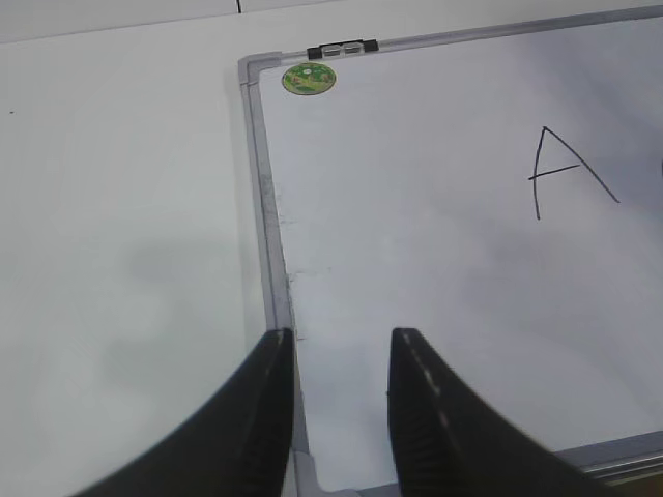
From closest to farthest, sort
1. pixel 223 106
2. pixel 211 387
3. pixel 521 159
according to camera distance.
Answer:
pixel 211 387, pixel 521 159, pixel 223 106

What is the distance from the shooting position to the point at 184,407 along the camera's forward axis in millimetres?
312

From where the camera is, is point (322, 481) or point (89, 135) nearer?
point (322, 481)

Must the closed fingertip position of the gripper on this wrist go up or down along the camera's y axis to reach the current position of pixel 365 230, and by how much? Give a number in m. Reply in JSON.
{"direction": "up", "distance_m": 0.033}

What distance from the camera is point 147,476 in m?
0.06

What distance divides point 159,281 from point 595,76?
0.43m

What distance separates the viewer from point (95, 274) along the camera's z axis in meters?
0.37

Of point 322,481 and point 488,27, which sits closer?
point 322,481

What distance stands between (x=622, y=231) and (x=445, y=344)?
0.16 m

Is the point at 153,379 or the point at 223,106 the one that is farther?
the point at 223,106

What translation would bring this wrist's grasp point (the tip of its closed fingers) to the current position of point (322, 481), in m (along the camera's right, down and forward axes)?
(-0.007, 0.103, 0.155)

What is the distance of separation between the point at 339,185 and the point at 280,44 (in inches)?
8.53

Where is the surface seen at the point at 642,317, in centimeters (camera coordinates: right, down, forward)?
(19.9, 5.5, 32.9)

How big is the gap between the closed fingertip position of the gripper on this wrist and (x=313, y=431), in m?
0.19

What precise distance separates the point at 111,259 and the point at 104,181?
0.275 ft

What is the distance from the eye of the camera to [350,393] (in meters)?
0.31

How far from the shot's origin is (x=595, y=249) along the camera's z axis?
36.4cm

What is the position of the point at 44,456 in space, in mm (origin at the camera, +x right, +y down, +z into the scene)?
(-167, 130, 297)

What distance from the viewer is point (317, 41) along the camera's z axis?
544 mm

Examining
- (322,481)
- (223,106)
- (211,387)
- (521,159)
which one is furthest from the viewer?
(223,106)

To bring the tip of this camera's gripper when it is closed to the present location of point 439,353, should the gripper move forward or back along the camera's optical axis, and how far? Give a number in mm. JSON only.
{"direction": "forward", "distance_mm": 200}

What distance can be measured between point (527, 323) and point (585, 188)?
13.6 centimetres

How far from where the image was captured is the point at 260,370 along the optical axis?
9.5 cm

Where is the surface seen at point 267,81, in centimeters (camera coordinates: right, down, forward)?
(-6.3, -14.8, 50.4)

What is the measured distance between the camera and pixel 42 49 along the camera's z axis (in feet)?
1.82

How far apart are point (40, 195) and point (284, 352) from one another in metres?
0.40

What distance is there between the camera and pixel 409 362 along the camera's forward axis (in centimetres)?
9.8
